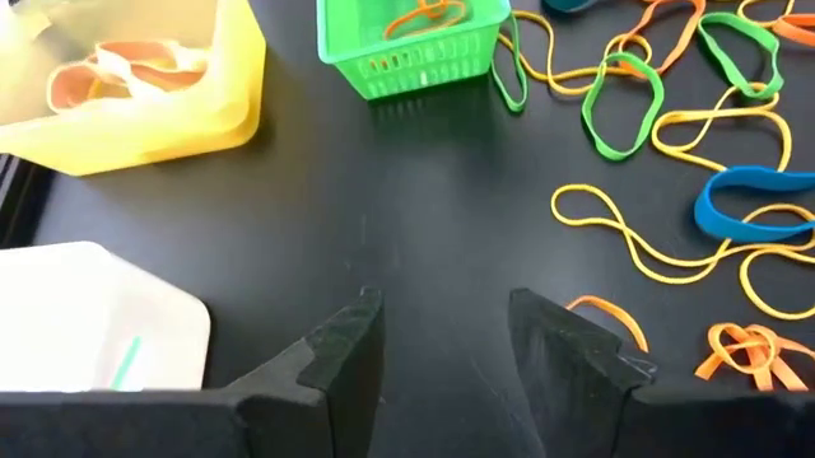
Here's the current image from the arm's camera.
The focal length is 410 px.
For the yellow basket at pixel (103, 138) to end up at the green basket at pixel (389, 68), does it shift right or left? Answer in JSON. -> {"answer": "right"}
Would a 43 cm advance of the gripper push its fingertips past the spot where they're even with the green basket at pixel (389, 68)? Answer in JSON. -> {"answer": true}
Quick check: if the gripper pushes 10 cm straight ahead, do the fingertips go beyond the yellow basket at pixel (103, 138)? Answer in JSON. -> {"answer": false}
